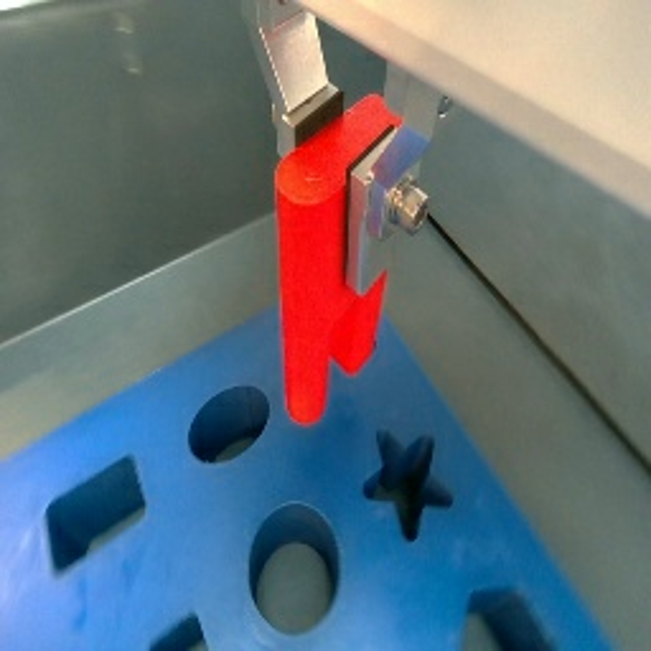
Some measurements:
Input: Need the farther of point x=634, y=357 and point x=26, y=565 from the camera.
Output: The more distant is point x=634, y=357.
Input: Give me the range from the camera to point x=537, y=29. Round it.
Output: Maybe 0.06 m.
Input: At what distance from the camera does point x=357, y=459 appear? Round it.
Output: About 0.21 m from the camera.
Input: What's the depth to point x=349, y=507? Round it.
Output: Roughly 0.20 m.
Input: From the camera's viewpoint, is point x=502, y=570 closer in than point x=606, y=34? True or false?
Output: False
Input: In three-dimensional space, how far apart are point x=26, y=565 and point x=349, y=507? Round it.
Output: approx 0.15 m
